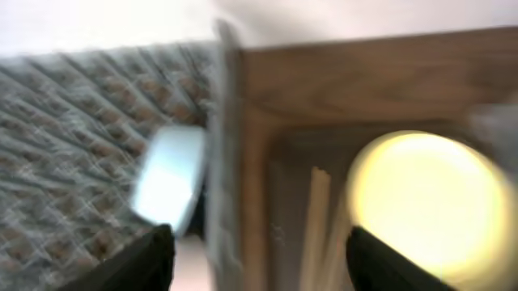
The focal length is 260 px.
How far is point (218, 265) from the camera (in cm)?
24.3
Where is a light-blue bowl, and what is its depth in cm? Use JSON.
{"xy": [171, 182], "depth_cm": 23.9}
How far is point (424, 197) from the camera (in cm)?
32.7
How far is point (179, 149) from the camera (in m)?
0.262
